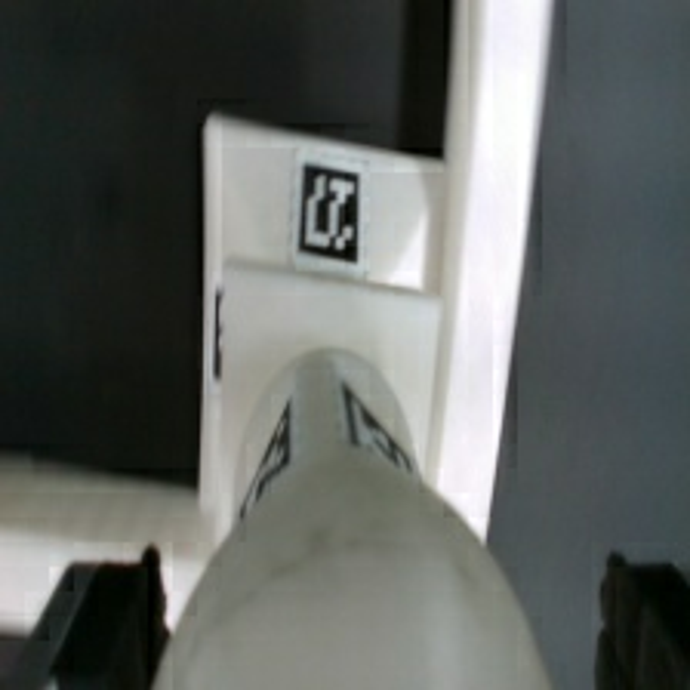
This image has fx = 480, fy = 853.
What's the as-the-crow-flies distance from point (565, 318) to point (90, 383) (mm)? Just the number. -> 187
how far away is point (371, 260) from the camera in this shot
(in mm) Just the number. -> 165
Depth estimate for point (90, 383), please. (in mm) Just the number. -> 187
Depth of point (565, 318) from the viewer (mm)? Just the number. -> 197
